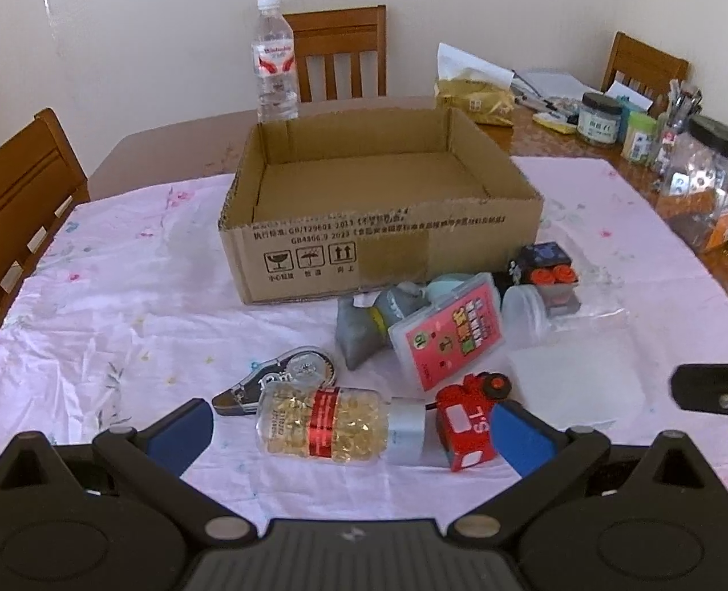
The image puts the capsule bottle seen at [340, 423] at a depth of 21.9 centimetres.
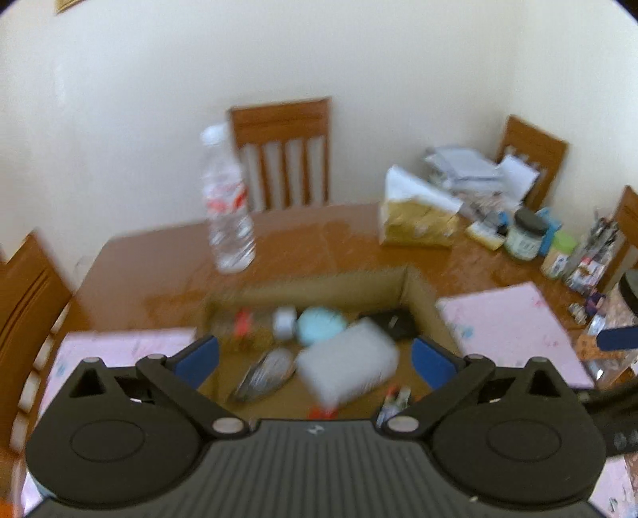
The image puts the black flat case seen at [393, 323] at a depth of 34.6 centimetres.
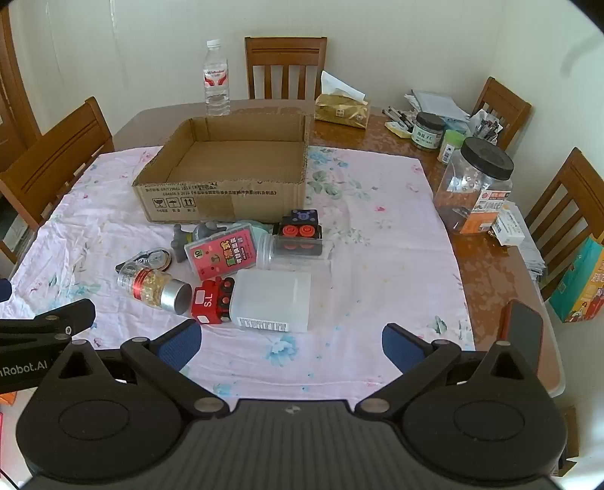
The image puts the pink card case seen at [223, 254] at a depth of 34.4 centimetres.
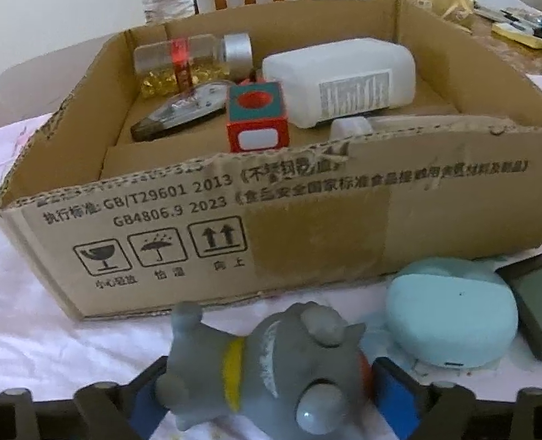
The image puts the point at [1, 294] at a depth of 19.7 centimetres.
